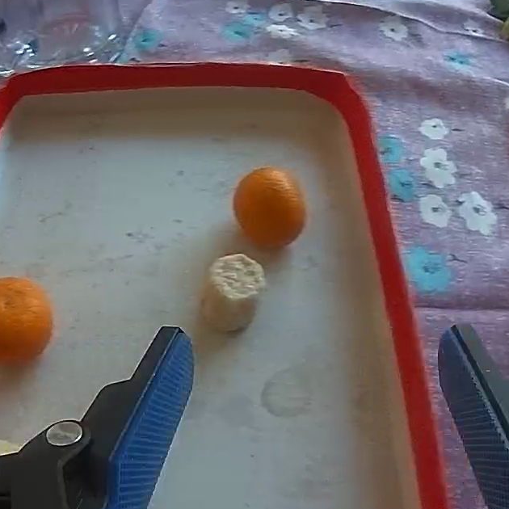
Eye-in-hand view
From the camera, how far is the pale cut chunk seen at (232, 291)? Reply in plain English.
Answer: From the lens, the pale cut chunk seen at (232, 291) is about 18.2 centimetres away.
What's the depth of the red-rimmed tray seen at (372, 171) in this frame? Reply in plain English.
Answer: Seen from the camera, the red-rimmed tray seen at (372, 171) lies at a depth of 23.7 centimetres.
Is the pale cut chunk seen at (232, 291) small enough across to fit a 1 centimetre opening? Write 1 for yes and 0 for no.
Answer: 0
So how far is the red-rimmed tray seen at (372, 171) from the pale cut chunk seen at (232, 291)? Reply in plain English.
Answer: A straight line from the red-rimmed tray seen at (372, 171) to the pale cut chunk seen at (232, 291) would be 9.3 centimetres long.
